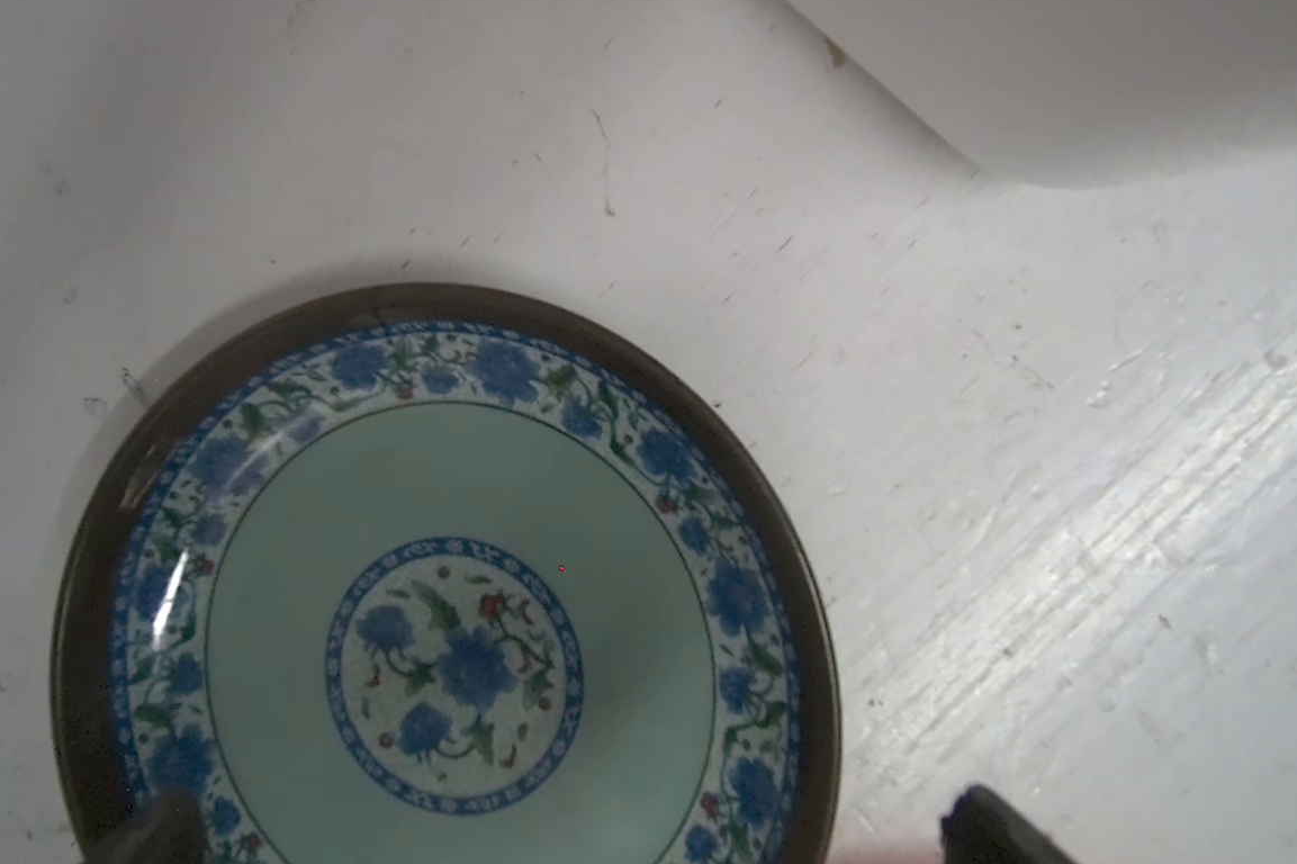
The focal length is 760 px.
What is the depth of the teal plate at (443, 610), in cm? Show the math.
Real span ≈ 15.2 cm
Edges: (55, 681), (832, 681)
Span in the image = 832 - 55 = 777 px
Depth = focal length * real span / span in the image = 760 * 15.2 / 777 = 14.9 cm
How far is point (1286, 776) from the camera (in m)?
0.140
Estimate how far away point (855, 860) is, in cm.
15.2
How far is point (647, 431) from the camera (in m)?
0.142
